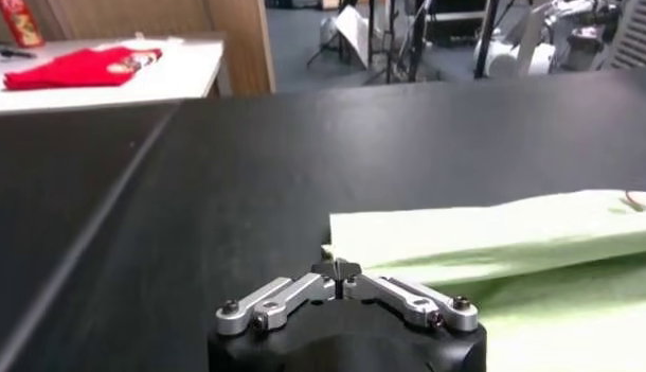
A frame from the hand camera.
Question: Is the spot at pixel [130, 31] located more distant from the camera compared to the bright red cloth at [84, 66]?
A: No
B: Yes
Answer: B

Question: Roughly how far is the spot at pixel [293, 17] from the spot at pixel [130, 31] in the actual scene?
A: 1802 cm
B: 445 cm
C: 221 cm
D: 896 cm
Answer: B

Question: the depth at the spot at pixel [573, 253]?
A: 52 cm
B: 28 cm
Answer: B

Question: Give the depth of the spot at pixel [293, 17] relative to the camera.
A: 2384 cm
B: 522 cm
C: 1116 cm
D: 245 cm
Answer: B

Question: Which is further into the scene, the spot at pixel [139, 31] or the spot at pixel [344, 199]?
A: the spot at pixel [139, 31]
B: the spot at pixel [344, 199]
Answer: A

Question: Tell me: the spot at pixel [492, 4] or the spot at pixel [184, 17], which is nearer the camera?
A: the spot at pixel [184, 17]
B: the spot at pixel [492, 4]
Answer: A

